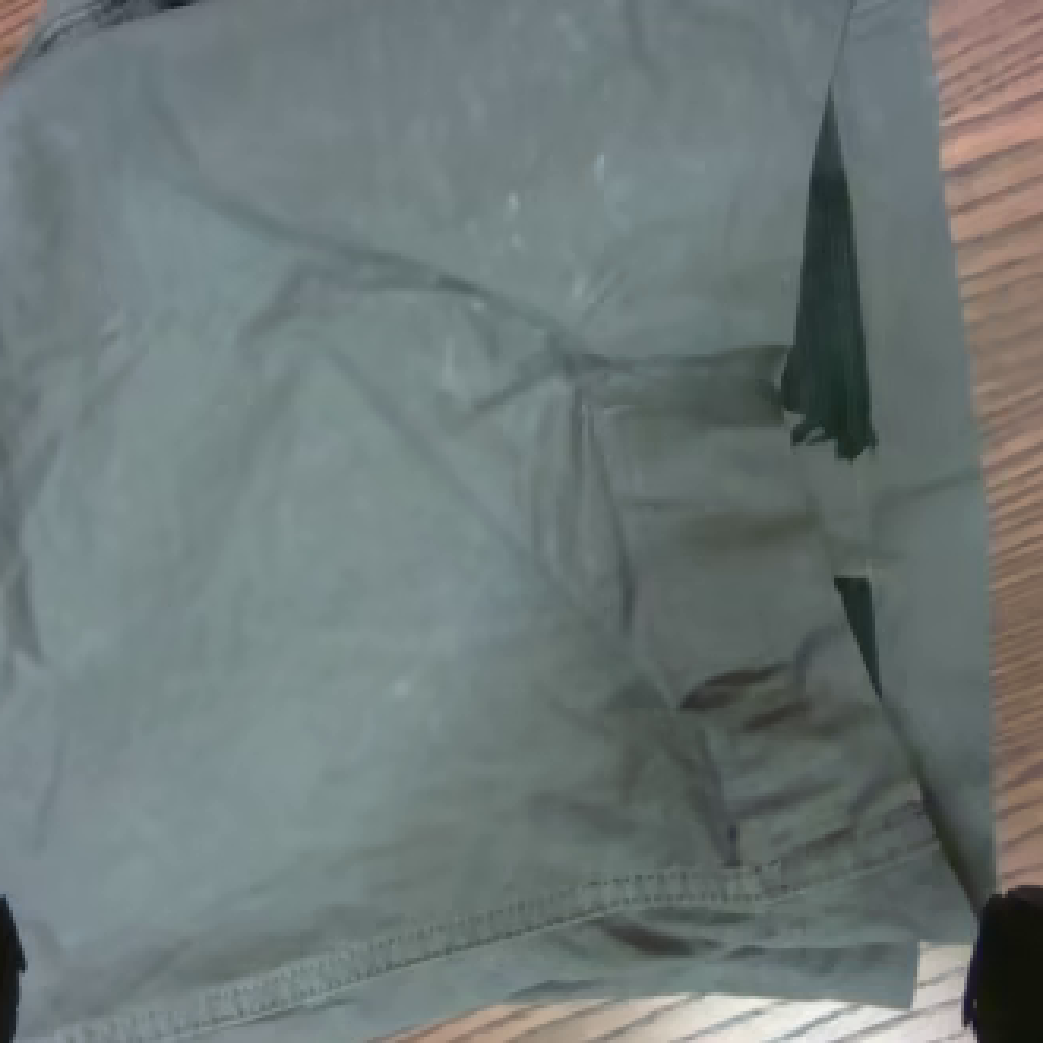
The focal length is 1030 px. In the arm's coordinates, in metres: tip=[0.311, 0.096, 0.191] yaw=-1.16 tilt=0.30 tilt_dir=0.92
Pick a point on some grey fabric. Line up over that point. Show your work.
Grey fabric: at (162, 542)
Where the gripper would land: (603, 578)
Gap right in the image ≈ -0.134 m
Gap up in the image ≈ 0.006 m
Image right, in the arm's axes = (cos(yaw), sin(yaw)) = (cos(-1.16), sin(-1.16)) = (0.399, -0.917)
Image up, in the arm's axes = (-sin(yaw), cos(yaw)) = (0.917, 0.399)
Move = gap right * image right + gap up * image up = -0.134 * (0.399, -0.917) + 0.006 * (0.917, 0.399) = (-0.048, 0.125) m
New position = tip + move = (0.311, 0.096) + (-0.048, 0.125) = (0.263, 0.221) m
Length of the move = sqrt((-0.048)^2 + 0.125^2) = 0.134 m
Lined up to begin with (within 0.02 m)? 0.134 >= 0.02, so no
